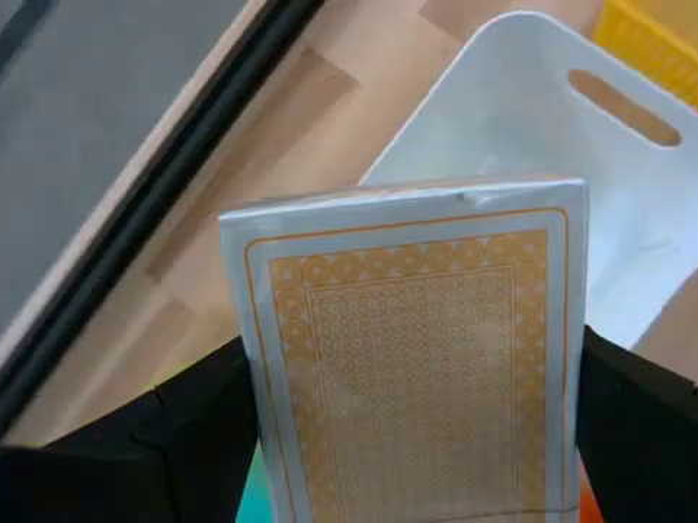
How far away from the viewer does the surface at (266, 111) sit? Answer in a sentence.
Relative to the camera, the surface at (266, 111) sits at a depth of 29.4 centimeters.
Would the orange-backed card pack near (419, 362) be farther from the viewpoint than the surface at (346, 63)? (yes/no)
No
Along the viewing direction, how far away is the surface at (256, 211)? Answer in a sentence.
The distance from the camera to the surface at (256, 211) is 8.2 centimeters.
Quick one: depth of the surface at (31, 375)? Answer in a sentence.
The range from the camera to the surface at (31, 375) is 28.7 centimeters.
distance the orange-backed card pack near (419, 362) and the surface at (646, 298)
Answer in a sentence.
The actual distance between the orange-backed card pack near (419, 362) and the surface at (646, 298) is close to 21.6 centimeters.
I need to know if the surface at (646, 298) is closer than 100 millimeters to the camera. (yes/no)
No
